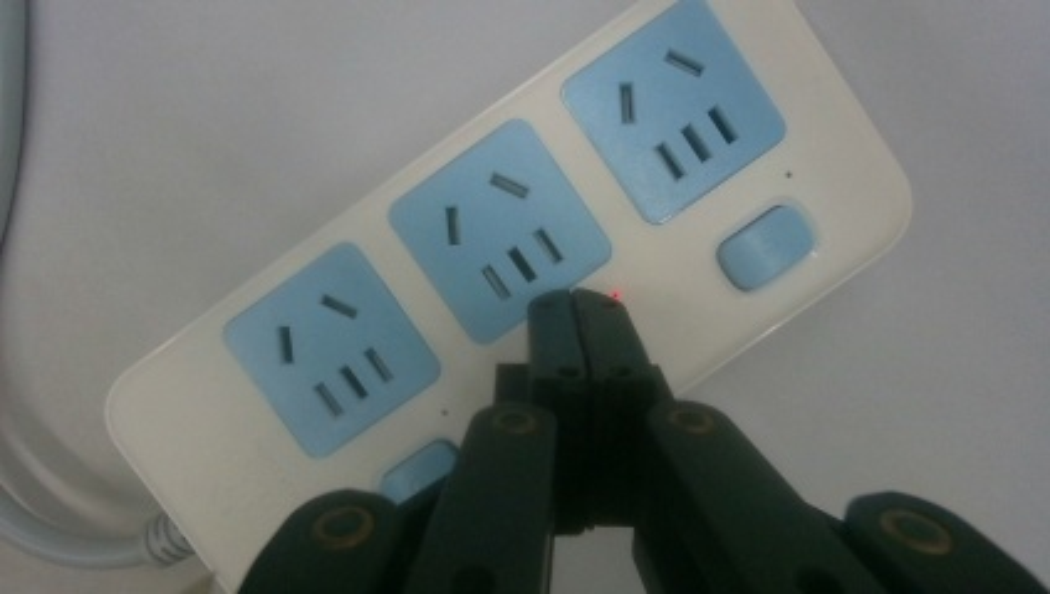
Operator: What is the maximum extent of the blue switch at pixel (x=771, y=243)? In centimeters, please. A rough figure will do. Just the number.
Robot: 2
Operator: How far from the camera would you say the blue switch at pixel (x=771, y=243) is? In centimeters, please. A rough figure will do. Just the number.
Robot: 11
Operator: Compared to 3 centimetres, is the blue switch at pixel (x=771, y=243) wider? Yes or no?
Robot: No.
